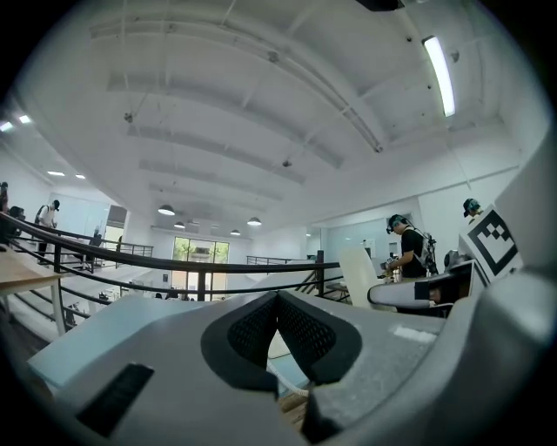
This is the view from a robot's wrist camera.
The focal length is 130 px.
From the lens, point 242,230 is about 7.62 meters away.
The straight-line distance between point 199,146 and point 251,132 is 1.48 meters.
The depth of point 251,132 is 2.76 meters.
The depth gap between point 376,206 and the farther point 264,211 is 3.95 meters.
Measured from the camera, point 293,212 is 4.91 meters away.
